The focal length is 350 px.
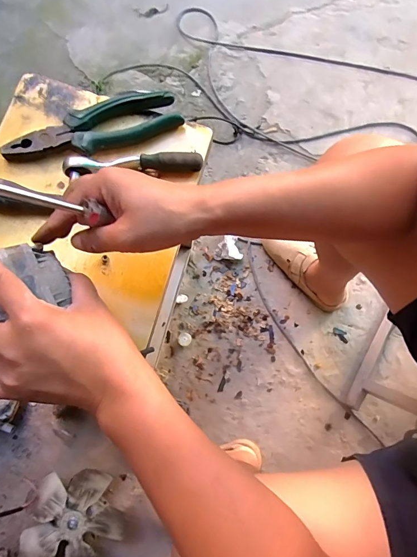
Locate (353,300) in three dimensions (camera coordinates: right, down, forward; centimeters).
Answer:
(34.7, 5.4, 81.8)

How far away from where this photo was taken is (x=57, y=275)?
29.2cm

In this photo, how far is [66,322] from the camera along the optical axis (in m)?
0.251

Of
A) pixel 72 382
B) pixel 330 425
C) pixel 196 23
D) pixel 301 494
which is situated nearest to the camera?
pixel 72 382

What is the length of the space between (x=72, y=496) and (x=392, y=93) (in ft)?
3.946

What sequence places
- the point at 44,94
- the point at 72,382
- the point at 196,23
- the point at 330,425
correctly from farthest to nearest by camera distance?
the point at 196,23 > the point at 330,425 > the point at 44,94 > the point at 72,382

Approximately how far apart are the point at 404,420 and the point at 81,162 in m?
0.793

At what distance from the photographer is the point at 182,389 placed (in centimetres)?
75.8

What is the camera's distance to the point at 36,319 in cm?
24.0

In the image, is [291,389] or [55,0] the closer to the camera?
[291,389]

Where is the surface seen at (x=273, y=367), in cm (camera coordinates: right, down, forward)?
(14.7, 20.0, 76.8)

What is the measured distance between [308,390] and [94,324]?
0.624 meters

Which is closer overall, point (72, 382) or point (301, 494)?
point (72, 382)

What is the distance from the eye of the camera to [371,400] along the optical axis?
0.773m

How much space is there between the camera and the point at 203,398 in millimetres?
755

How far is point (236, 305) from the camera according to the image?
0.810m

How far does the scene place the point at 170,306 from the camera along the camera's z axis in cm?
71.8

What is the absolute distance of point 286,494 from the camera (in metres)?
0.351

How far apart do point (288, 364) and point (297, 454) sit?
185 millimetres

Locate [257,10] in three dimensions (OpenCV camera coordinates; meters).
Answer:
(0.147, -0.797, 1.048)

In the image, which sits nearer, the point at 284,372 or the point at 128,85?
the point at 284,372

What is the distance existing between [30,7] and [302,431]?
1.330 meters

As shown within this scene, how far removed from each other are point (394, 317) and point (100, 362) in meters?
0.388
